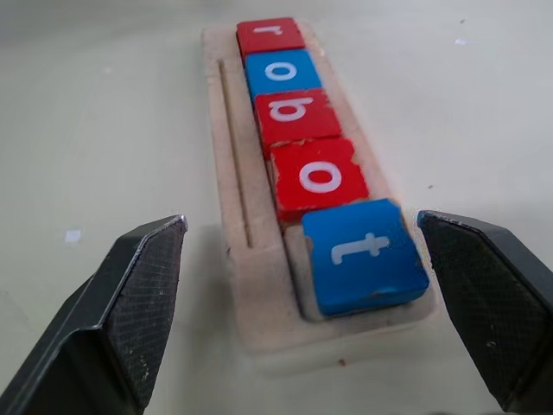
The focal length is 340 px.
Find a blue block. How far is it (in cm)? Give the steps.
Location: (365, 261)
Opposite edges: (356, 203), (375, 307)
Size in the image = sqrt((375 - 356)^2 + (307 - 203)^2) = 106 px
True size ≈ 3.1 cm
Depth = focal length * true size / size in the image = 340 * 3.1 / 106 = 9.9 cm
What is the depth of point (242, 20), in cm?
19.9
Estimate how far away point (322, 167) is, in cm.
11.7
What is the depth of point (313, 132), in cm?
12.8
